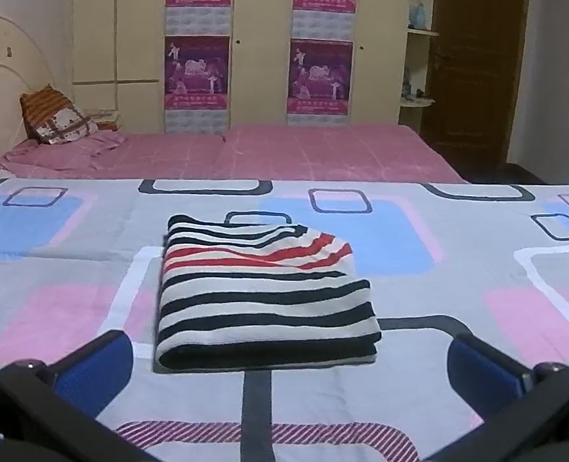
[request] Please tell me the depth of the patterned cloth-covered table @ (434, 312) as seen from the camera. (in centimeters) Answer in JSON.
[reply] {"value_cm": 57.2}
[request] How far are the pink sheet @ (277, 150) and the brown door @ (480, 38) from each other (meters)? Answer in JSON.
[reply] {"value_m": 2.308}
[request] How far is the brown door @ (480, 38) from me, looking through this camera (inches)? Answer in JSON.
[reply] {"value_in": 131.6}
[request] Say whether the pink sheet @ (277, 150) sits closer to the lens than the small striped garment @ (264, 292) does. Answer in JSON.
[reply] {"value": false}
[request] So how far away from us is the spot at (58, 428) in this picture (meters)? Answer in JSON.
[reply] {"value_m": 0.070}
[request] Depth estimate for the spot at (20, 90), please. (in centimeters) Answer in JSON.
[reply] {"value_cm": 190.0}
